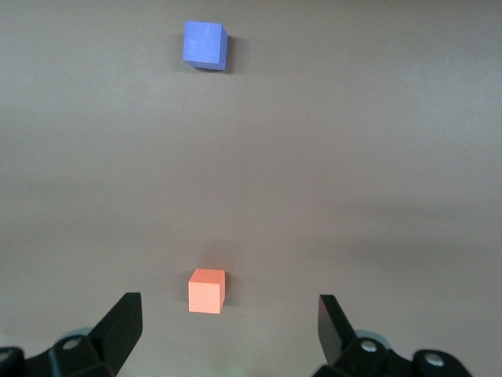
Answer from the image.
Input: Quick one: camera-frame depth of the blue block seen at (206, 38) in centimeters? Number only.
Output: 48.1
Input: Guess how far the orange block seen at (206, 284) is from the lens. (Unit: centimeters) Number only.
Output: 57.6
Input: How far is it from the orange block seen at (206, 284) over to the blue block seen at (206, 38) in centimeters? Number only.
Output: 43.1
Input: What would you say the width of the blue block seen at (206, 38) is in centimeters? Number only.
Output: 6.8
